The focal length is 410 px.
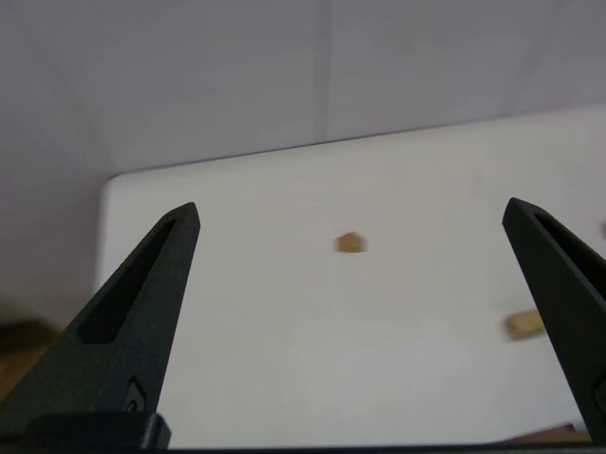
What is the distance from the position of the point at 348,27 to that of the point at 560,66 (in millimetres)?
454

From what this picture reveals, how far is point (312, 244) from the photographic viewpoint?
69.6 cm

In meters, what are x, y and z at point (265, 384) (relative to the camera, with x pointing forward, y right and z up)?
(0.573, -0.052, -0.222)

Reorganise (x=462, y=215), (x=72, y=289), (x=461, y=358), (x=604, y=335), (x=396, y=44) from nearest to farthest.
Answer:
1. (x=604, y=335)
2. (x=461, y=358)
3. (x=396, y=44)
4. (x=462, y=215)
5. (x=72, y=289)

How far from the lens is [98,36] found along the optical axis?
0.549 metres

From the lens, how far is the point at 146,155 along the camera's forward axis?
74.6cm

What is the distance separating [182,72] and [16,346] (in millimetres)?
1293

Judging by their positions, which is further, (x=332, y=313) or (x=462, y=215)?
(x=462, y=215)

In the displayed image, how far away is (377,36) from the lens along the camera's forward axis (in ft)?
2.044

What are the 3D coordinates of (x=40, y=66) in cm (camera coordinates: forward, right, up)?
(57.0, -35.3, 21.7)

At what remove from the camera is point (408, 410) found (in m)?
0.548

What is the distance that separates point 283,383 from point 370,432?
13.4 cm

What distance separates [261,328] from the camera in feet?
2.026

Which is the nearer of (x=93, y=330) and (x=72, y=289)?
(x=93, y=330)

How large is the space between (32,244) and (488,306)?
930 millimetres

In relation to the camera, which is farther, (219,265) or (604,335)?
(219,265)

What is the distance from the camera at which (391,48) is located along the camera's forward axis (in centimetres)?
64.8

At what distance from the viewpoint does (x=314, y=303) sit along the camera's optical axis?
0.636 meters

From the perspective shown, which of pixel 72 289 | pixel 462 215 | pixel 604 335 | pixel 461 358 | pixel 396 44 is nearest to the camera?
pixel 604 335

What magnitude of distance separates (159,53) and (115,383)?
60.7 cm

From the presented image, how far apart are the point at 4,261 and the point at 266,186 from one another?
65.8 centimetres

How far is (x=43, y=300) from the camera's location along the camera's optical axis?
1.164 metres

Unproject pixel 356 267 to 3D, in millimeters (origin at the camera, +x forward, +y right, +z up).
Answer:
(669, 90, -67)
